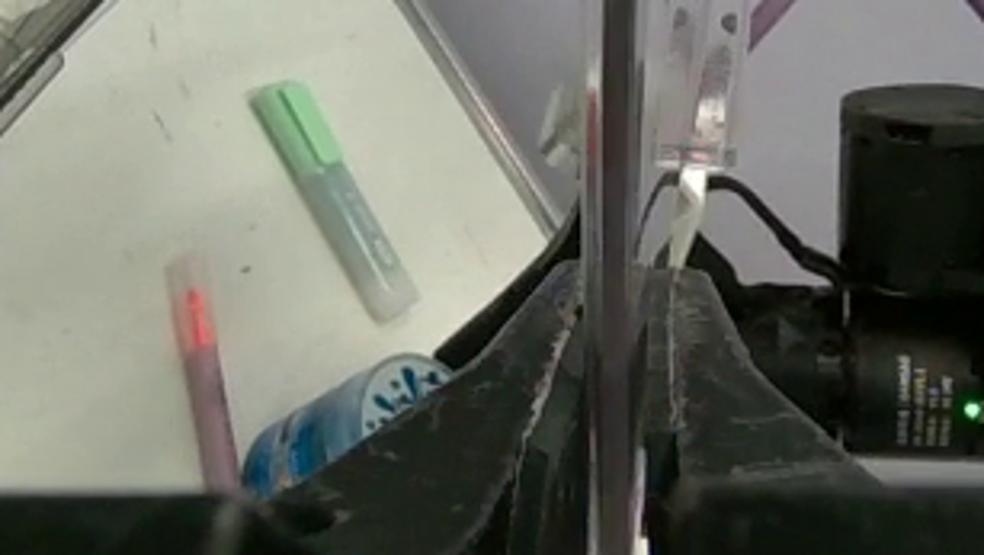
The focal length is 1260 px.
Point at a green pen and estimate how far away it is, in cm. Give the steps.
Position in the image: (290, 110)
Edge pixels: (273, 84), (399, 311)
Apparent size = √((399 − 273)² + (311 − 84)²) = 260 px
Actual size ≈ 11.7 cm
Distance = focal length × actual size / apparent size = 1260 × 11.7 / 260 = 56.7 cm
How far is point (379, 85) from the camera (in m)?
0.65
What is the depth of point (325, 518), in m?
0.07
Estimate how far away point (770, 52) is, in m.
0.69
